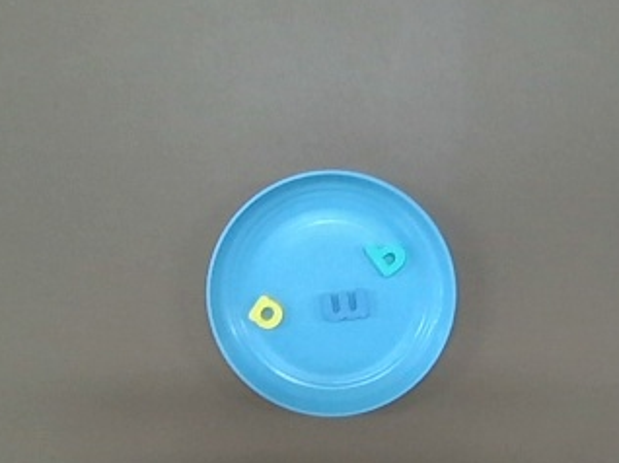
Can you estimate how wide the blue plate at (331,273) actually is? I need it in mm. Answer: Approx. 197 millimeters
What's the z-distance of the blue plate at (331,273) from the camera? I need it in mm. Answer: Approx. 618 millimeters
